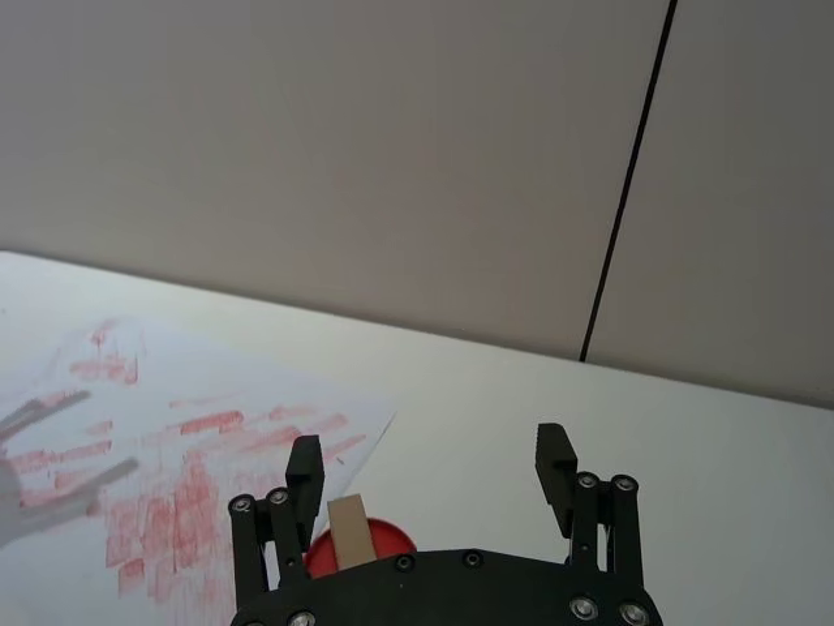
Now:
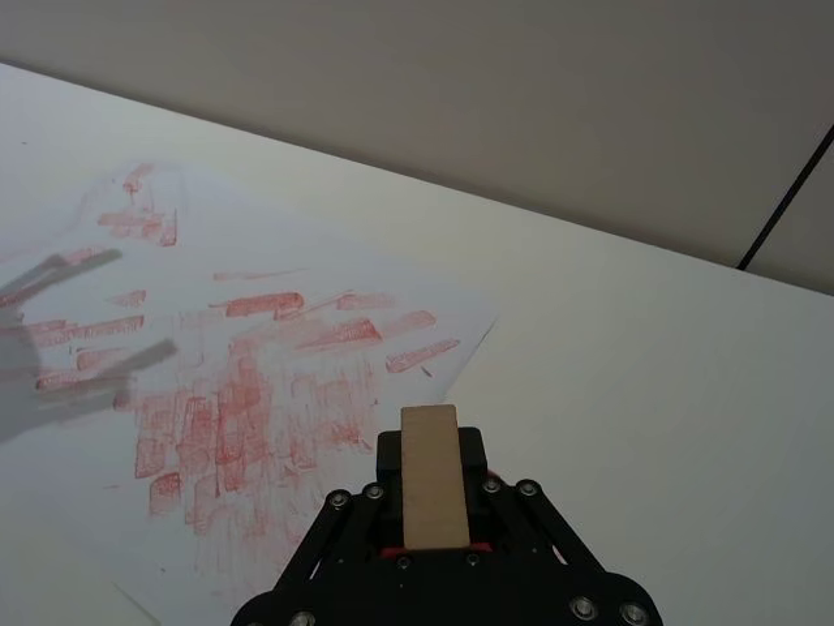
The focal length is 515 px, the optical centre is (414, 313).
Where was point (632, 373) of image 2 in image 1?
[498, 446]
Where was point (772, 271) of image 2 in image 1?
[605, 361]
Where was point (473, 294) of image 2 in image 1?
[377, 399]
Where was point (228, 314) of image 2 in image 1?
[182, 433]
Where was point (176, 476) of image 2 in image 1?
[140, 561]
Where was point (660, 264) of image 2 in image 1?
[518, 362]
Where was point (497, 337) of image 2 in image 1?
[395, 429]
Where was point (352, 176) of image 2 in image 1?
[281, 317]
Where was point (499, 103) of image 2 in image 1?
[386, 257]
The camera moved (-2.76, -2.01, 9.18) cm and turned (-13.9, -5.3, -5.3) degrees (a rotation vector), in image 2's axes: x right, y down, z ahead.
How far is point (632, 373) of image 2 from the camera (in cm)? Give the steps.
Same point in image 1: (498, 446)
Lens distortion: small
Corrected for the turn = (498, 446) rotated by (13.9, 5.3, 5.3) degrees = (537, 329)
Parallax in x = 537 - 632 = -95 px
Pixels from centre = 537 - 414 = 123 px
Depth = (focal length * move right - pixels from centre * move ahead) / parallax = (515 * (-2.76) - 123 * 9.18) / (-95) = (-1421.4 - 1129.14) / (-95) = -2550.54 / (-95) = 26.8 cm
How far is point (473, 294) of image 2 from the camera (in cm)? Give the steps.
Same point in image 1: (377, 399)
Lens distortion: small
Corrected for the turn = (377, 399) rotated by (13.9, 5.3, 5.3) degrees = (423, 272)
Parallax in x = 423 - 473 = -50 px
Pixels from centre = 423 - 414 = 9 px
Depth = (focal length * move right - pixels from centre * move ahead) / parallax = (515 * (-2.76) - 9 * 9.18) / (-50) = (-1421.4 - 82.62) / (-50) = -1504.02 / (-50) = 30.1 cm
